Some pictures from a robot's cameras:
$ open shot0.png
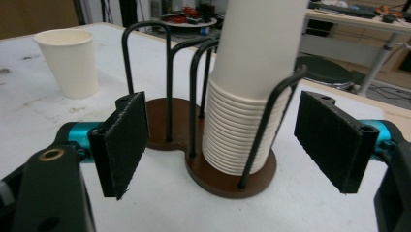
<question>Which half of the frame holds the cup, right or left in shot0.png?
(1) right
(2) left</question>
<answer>2</answer>
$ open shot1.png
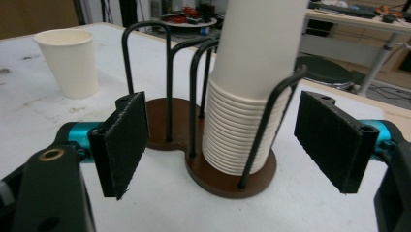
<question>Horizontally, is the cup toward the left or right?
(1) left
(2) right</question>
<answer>1</answer>
